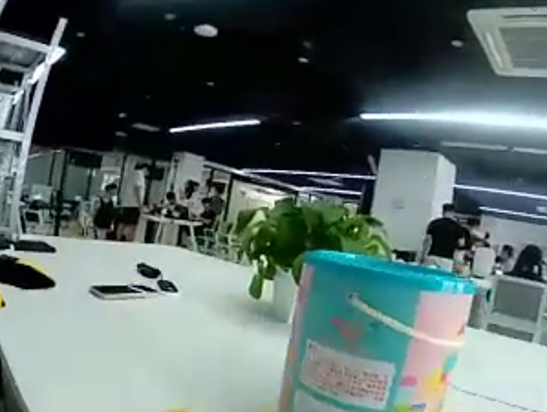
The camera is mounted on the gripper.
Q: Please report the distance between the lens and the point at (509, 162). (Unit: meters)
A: It's 5.14 m away.
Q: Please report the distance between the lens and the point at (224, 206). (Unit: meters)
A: It's 5.99 m away.
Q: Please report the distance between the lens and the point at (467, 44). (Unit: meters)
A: It's 2.68 m away.
